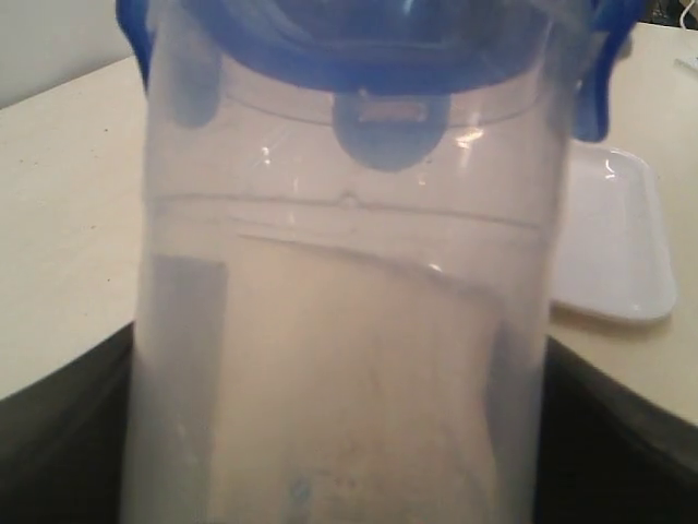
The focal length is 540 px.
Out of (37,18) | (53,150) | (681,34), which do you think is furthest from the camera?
(681,34)

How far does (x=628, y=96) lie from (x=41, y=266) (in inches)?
20.10

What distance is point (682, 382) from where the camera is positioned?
0.747 ft

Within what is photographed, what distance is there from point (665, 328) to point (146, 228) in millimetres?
265

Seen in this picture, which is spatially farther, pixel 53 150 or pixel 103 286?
pixel 53 150

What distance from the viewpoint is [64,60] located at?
1.560 feet

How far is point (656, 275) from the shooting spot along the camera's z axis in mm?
285

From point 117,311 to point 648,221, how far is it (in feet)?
1.00

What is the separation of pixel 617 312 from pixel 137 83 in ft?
1.38

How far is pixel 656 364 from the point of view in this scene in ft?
0.77

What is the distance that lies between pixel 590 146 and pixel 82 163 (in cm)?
35.7

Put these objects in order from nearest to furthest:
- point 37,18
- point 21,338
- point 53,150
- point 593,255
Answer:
point 21,338
point 593,255
point 53,150
point 37,18

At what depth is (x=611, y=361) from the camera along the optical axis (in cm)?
23.5

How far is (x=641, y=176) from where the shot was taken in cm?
37.6

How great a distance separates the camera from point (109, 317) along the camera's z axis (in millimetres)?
241

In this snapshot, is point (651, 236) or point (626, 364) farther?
point (651, 236)

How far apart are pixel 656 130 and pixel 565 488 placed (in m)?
0.45

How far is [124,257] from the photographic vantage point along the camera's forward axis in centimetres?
27.7

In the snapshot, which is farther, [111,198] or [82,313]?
[111,198]

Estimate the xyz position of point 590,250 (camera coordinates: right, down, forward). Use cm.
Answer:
(13.6, 0.7, 30.1)

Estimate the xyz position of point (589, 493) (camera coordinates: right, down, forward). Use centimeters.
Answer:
(3.7, 4.0, 8.4)

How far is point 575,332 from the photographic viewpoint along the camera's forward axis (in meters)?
0.25

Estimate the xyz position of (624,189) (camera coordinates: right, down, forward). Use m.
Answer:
(0.185, -0.032, 0.362)
